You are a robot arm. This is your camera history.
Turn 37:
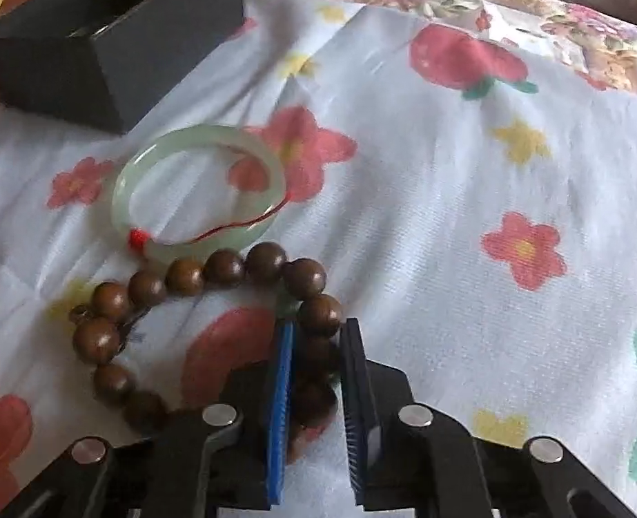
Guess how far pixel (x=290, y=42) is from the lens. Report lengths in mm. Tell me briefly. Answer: Depth: 230 mm.
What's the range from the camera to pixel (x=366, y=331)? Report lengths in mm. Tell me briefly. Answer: About 134 mm.
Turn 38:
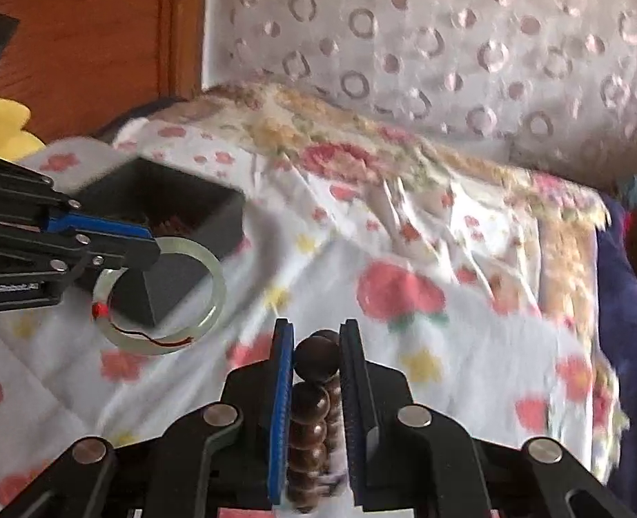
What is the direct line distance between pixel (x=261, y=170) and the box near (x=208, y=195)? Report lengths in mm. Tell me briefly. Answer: Roughly 711 mm in a straight line.
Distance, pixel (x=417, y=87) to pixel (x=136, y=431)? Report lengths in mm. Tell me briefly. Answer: Somewhere around 2005 mm.
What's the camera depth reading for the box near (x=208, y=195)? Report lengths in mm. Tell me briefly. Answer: Looks like 354 mm.
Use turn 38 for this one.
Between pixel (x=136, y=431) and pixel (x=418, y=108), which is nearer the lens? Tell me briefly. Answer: Should be pixel (x=136, y=431).
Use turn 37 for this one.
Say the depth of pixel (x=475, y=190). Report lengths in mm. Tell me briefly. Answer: Looks like 167 mm.
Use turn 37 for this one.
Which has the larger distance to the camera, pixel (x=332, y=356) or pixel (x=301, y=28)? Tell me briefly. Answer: Pixel (x=301, y=28) sits farther back.
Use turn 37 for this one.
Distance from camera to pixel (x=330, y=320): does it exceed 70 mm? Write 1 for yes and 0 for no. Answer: 1
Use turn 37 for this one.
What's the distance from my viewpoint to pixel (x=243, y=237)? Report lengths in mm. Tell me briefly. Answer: I'd estimate 152 mm.
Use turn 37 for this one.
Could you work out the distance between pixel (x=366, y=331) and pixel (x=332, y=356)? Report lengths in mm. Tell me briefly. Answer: Close to 17 mm.
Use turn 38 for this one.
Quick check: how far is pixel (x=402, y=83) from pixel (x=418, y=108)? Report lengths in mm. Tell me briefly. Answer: I'd say 149 mm.
